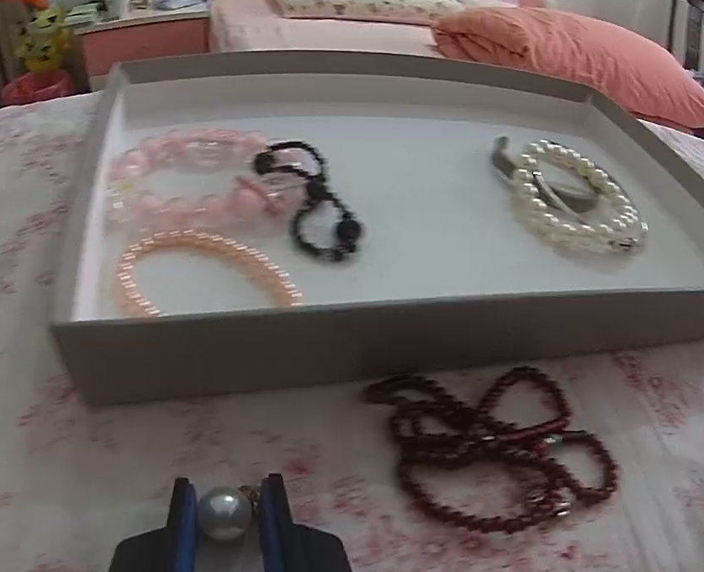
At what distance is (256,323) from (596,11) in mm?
2998

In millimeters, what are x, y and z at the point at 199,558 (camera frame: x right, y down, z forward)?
(-34, 64, 106)

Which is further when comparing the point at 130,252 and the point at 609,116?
the point at 609,116

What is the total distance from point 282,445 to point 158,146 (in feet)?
0.518

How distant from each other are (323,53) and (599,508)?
0.265 meters

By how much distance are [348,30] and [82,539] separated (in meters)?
1.605

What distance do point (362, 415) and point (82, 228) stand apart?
106mm

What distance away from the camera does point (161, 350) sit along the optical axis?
121 mm

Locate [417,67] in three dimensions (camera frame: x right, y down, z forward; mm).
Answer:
(46, -136, 302)

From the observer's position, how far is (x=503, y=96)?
0.324 meters

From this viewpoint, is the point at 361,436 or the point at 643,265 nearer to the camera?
the point at 361,436

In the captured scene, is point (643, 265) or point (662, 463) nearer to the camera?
point (662, 463)

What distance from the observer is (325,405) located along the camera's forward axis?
145 millimetres

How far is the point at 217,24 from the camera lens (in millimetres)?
1519

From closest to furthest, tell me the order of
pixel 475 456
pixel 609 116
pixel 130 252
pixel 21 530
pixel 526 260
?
pixel 21 530
pixel 475 456
pixel 130 252
pixel 526 260
pixel 609 116

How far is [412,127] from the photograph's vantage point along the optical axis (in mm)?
287

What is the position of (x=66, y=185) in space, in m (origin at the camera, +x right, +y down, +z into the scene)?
(-0.130, -0.052, 0.214)

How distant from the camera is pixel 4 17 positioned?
1465 millimetres

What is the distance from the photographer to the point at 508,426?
146 mm

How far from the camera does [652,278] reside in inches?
8.80

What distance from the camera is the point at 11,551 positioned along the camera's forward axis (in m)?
0.095

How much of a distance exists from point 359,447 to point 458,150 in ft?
0.627

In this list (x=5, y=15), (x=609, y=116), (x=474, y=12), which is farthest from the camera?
(x=5, y=15)
